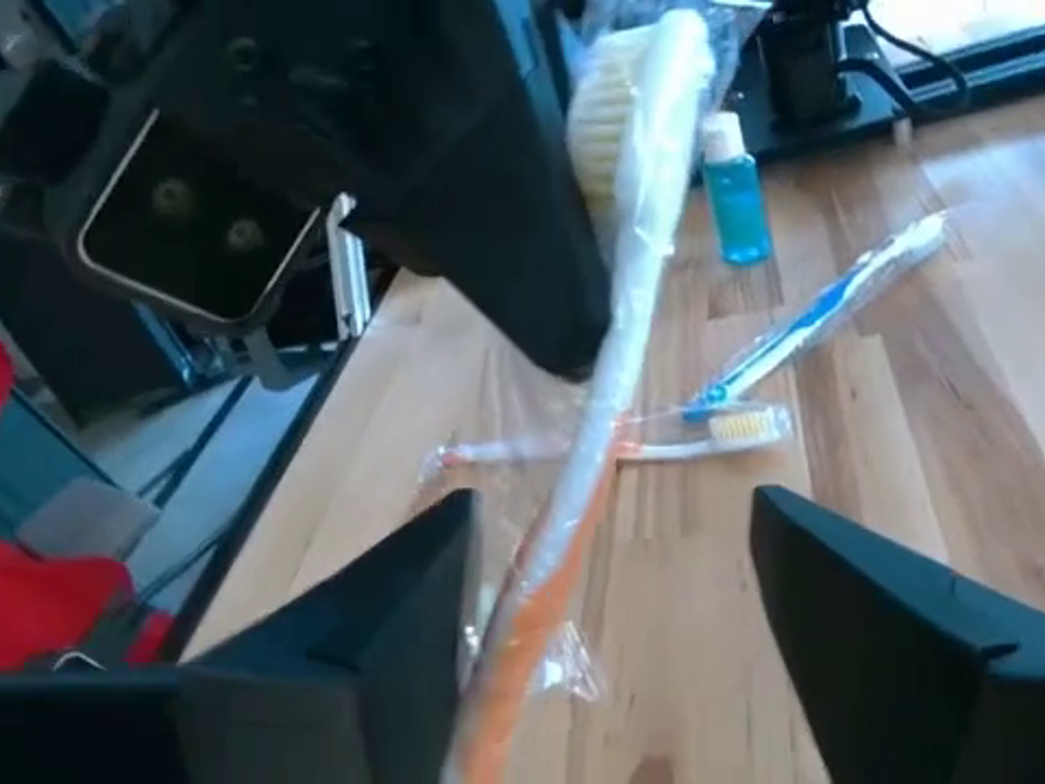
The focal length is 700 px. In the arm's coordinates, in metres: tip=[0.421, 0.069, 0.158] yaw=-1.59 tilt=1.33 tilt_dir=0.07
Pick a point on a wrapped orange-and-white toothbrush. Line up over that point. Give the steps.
Wrapped orange-and-white toothbrush: at (591, 414)
Where the gripper would land: (628, 508)
Gap right in the picture ≈ 0.001 m
Gap up in the picture ≈ -0.002 m
Picture right, in the arm's axes = (cos(yaw), sin(yaw)) = (cos(-1.59), sin(-1.59)) = (-0.019, -1.000)
Picture up, in the arm's axes = (-sin(yaw), cos(yaw)) = (1.000, -0.019)
Move = gap right × picture right + gap up × picture up = 0.001 × (-0.019, -1.000) + (-0.002) × (1.000, -0.019) = (-0.002, -0.001) m
Target = tip + move = (0.421, 0.069) + (-0.002, -0.001) = (0.419, 0.068) m
Length of the move = √((-0.002)² + (-0.001)²) = 0.002 m
Lined up before the move (within 0.02 m)? 0.002 < 0.02, so yes
